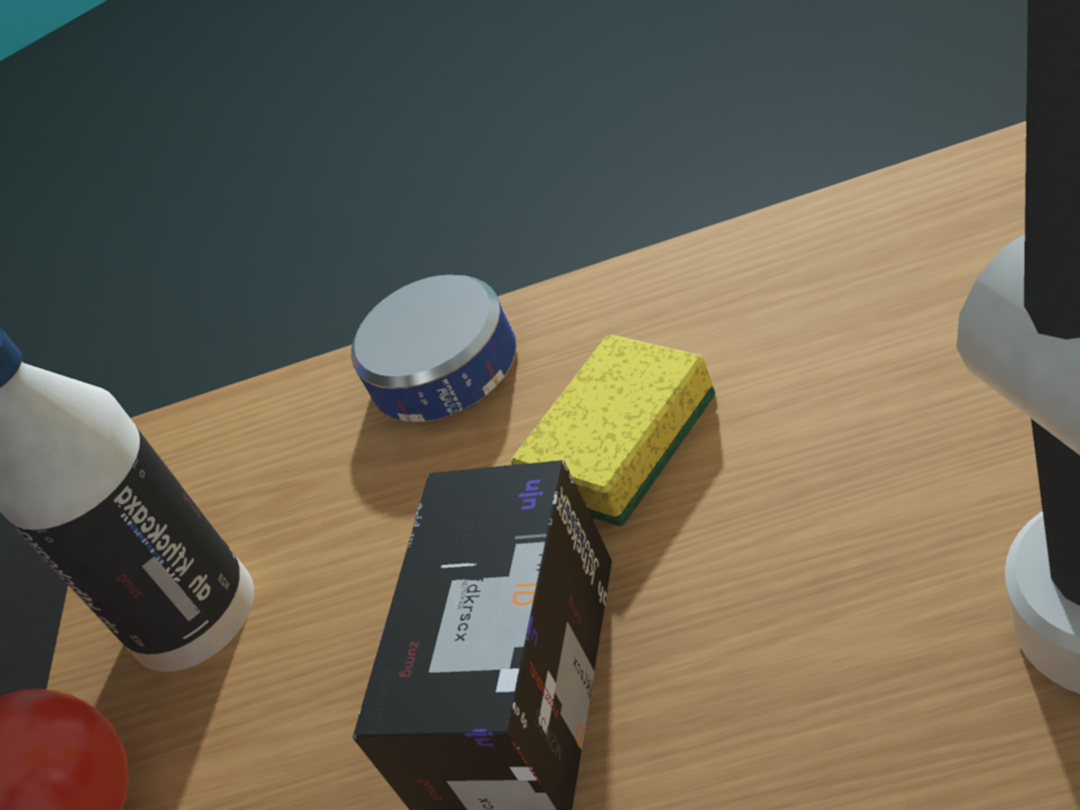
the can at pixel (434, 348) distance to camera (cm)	71
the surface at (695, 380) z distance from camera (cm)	65
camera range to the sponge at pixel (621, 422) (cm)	63
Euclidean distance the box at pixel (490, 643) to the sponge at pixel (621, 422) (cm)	16
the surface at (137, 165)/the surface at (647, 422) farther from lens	surface at (137, 165)
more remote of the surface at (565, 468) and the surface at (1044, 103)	surface at (565, 468)
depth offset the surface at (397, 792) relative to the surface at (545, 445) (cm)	-11
